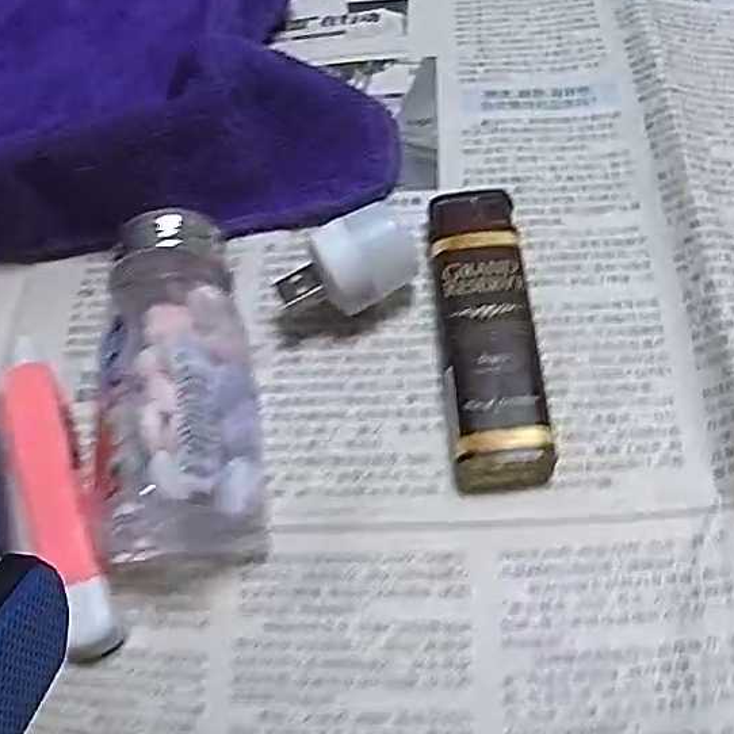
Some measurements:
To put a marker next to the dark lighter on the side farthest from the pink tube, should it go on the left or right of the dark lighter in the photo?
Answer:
right
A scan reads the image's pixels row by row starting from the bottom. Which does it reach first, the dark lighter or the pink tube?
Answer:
the pink tube
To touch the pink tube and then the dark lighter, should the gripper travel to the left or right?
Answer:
right
